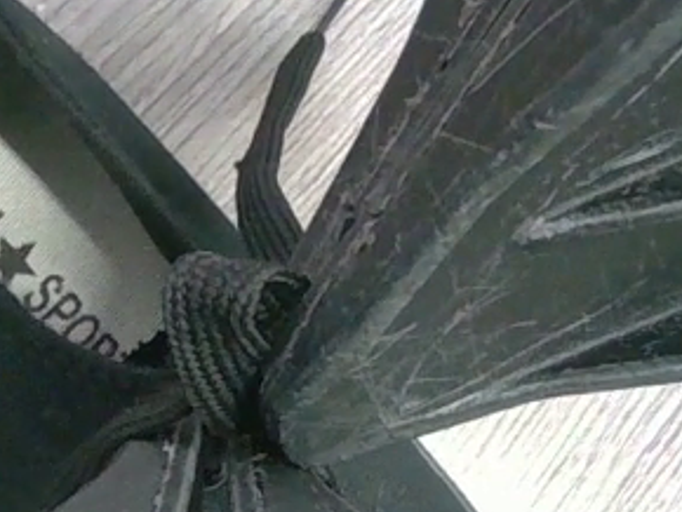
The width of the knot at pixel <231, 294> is 12 mm.
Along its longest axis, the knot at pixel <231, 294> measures 18 mm.
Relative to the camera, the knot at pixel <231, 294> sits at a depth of 108 mm.
